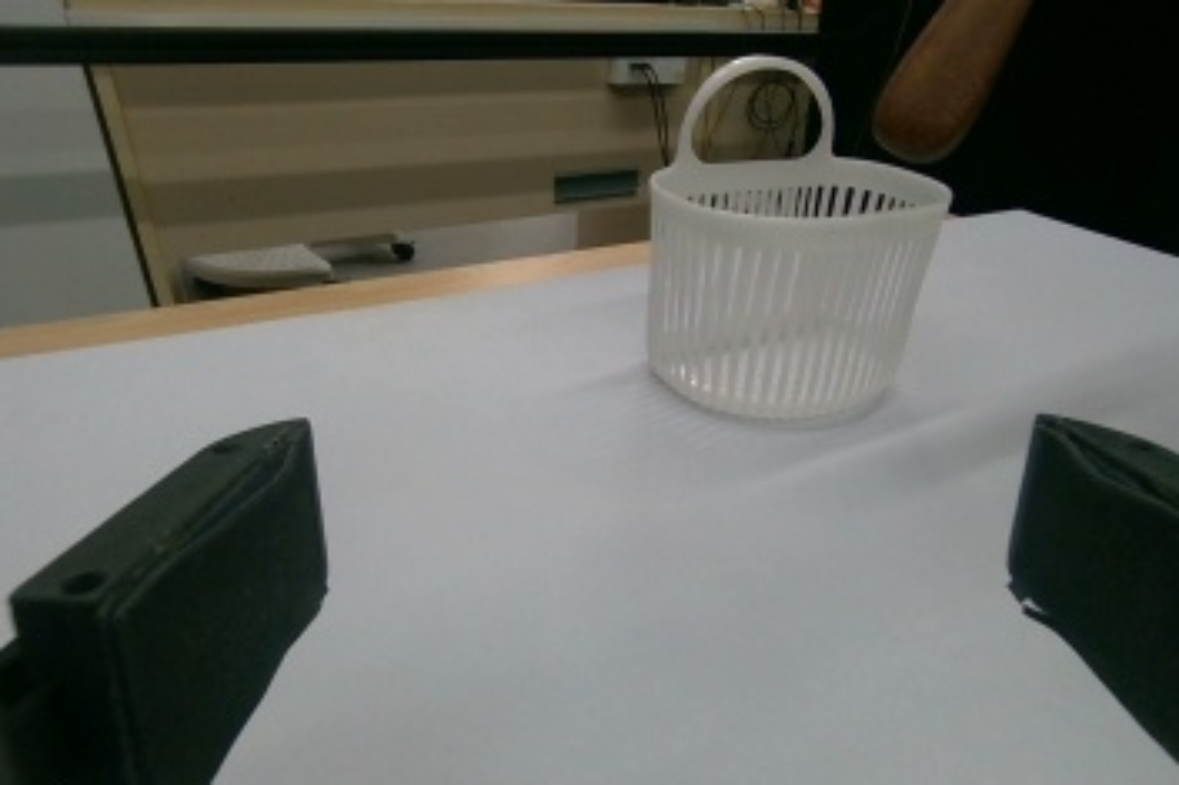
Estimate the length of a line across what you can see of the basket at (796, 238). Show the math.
Real size ≈ 11.6 cm
Edges: (652, 204), (916, 286)
Size in the image = √((916 - 652)² + (286 - 204)²) = 276 px
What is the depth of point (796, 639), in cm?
21.5
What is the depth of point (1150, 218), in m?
0.913
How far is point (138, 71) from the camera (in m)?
1.117
